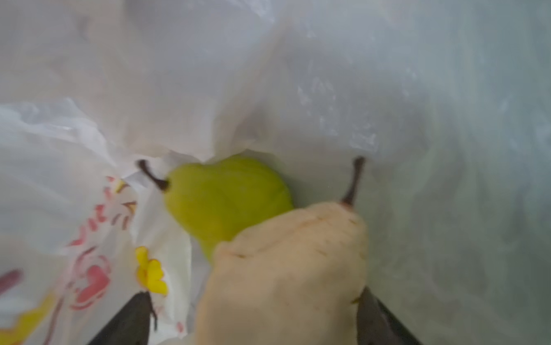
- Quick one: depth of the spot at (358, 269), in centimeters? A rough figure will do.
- 11 cm
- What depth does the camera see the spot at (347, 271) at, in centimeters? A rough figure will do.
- 10 cm
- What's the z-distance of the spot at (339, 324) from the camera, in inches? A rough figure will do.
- 4 in
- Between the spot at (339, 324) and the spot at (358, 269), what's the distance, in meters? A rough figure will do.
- 0.02 m
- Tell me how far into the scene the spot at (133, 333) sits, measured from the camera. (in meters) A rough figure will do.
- 0.08 m
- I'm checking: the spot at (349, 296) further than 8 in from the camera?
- No
